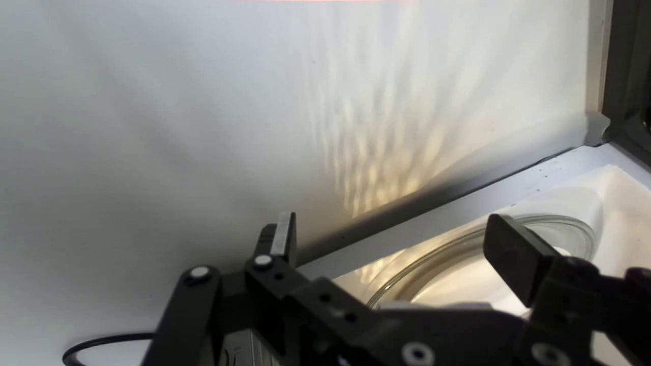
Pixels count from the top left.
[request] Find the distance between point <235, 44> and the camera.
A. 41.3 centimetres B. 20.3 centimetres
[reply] B. 20.3 centimetres
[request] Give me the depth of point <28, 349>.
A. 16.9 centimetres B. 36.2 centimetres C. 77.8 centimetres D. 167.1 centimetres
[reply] B. 36.2 centimetres
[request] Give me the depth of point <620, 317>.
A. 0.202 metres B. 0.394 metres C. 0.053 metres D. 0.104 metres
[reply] D. 0.104 metres
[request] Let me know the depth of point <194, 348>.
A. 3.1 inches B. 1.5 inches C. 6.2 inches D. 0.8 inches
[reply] A. 3.1 inches
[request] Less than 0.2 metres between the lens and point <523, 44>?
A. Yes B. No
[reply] B. No
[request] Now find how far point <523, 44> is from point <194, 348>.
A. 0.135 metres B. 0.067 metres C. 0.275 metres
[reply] C. 0.275 metres
